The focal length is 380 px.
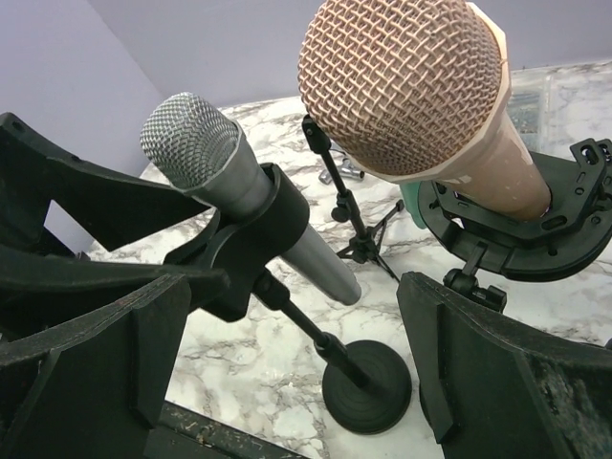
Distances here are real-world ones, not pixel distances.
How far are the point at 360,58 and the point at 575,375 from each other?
0.069 m

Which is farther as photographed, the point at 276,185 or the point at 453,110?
the point at 276,185

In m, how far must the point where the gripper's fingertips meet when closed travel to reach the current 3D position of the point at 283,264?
0.478

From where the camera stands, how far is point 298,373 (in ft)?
1.653

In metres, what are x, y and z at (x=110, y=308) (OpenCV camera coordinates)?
(-0.055, 0.021, 0.104)

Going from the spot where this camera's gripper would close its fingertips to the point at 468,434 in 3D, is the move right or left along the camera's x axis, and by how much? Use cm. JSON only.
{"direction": "right", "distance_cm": 4.4}

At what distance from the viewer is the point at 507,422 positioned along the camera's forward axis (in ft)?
0.229

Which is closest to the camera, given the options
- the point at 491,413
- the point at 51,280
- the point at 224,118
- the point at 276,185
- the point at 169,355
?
the point at 491,413

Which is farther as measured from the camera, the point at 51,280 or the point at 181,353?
the point at 181,353

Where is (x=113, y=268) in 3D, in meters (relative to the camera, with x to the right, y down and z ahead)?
(-0.088, 0.017, 0.169)

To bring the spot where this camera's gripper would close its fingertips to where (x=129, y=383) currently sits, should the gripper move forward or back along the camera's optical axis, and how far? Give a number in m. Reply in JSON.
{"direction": "back", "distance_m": 0.049}

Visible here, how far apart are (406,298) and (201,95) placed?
103.2 cm

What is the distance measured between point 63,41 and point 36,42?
0.193ft

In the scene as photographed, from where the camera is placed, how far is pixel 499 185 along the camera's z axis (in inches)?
6.17

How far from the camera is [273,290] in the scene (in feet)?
0.819

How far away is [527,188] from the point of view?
168 millimetres

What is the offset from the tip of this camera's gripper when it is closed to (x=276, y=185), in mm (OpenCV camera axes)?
(-11, -45, 58)

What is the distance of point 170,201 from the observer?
0.791ft

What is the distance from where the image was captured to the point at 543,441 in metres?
0.063

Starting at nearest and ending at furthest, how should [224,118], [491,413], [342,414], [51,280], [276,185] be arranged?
[491,413] < [51,280] < [224,118] < [276,185] < [342,414]

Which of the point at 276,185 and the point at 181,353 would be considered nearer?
the point at 276,185

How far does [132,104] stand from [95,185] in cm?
90.3

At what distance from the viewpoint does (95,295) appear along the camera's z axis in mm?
163

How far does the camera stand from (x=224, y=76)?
3.107 feet

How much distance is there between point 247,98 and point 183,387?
726mm

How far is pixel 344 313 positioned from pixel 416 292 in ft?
1.354

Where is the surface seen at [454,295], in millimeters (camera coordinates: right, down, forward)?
(43, 19, 111)
